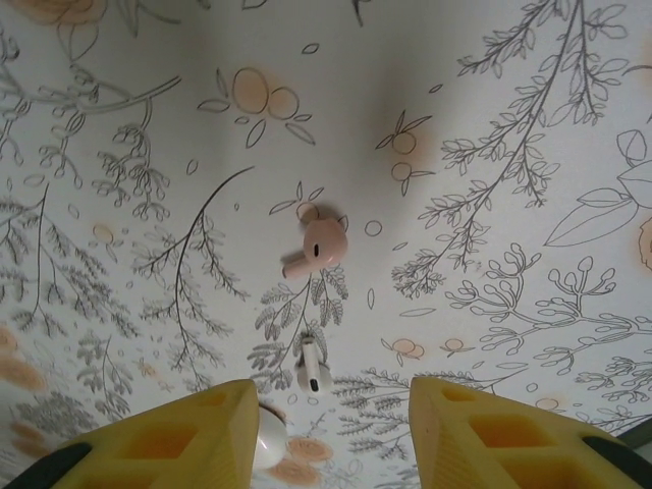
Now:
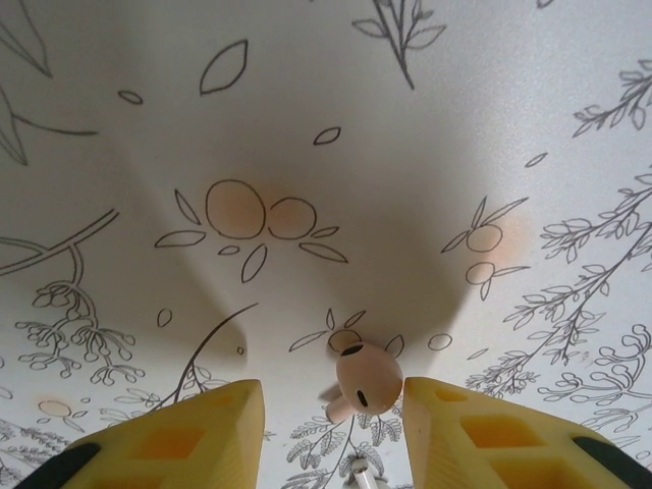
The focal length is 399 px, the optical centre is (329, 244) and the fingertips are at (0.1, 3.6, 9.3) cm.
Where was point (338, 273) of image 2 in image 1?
[308, 152]
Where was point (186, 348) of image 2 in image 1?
[201, 197]
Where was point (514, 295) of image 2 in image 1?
[425, 197]
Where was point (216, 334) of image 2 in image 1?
[223, 188]
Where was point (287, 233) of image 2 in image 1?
[279, 114]
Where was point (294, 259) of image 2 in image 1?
[281, 135]
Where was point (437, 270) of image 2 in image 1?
[372, 163]
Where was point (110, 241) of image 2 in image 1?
[171, 99]
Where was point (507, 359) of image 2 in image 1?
[422, 256]
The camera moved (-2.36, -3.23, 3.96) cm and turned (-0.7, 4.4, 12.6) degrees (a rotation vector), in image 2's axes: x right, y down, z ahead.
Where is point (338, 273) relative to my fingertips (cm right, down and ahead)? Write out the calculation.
Match in image 1: (308, 152)
Lens distortion: small
Without the rotation = (308, 152) rotated by (0.7, -4.4, -12.6) degrees = (257, 156)
Parallax in y = 156 - 273 = -117 px
Pixels from centre = 156 - 244 = -88 px
Depth = (focal length * move down - pixels from centre * move ahead) / parallax = (399 * (-3.23) - (-88) * 3.96) / (-117) = (-1288.77 - (-348.48)) / (-117) = -940.29 / (-117) = 8.0 cm
Right of the camera = (x - centre x) * depth / focal length = (338 - 329) * 8.0 / 399 = 0.2 cm
Down from the camera = (y - centre y) * depth / focal length = (273 - 244) * 8.0 / 399 = 0.6 cm
Offset = (right, down, depth) - fingertips = (0.2, 0.6, 8.0) - (0.1, 3.6, 9.3) = (0.1, -3.0, -1.3) cm
Would the fingertips close on that exact spot? no
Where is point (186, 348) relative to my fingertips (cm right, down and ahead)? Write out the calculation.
Match in image 1: (201, 197)
Lens distortion: small
Without the rotation = (201, 197) rotated by (0.7, -4.4, -12.6) degrees = (158, 224)
Parallax in y = 224 - 348 = -124 px
Pixels from centre = 224 - 244 = -20 px
Depth = (focal length * move down - pixels from centre * move ahead) / parallax = (399 * (-3.23) - (-20) * 3.96) / (-124) = (-1288.77 - (-79.2)) / (-124) = -1209.57 / (-124) = 9.8 cm
Right of the camera = (x - centre x) * depth / focal length = (186 - 329) * 9.8 / 399 = -3.5 cm
Down from the camera = (y - centre y) * depth / focal length = (348 - 244) * 9.8 / 399 = 2.6 cm
Offset = (right, down, depth) - fingertips = (-3.5, 2.6, 9.8) - (0.1, 3.6, 9.3) = (-3.6, -1.0, 0.5) cm
Would the fingertips close on that exact spot? maybe
